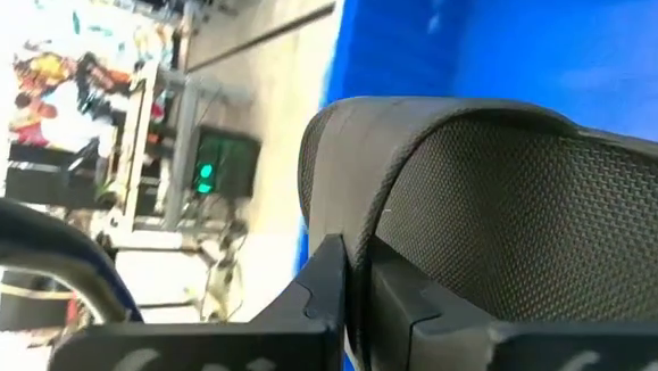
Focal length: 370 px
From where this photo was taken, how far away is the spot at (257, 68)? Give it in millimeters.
About 3023mm.
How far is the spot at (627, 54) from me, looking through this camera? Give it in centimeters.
About 35.9cm.
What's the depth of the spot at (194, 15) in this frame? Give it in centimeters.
About 467.6cm.
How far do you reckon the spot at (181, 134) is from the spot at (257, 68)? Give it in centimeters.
About 82.5cm.
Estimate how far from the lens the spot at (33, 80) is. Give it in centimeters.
About 327.3cm.
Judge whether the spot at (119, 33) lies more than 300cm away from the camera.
Yes.
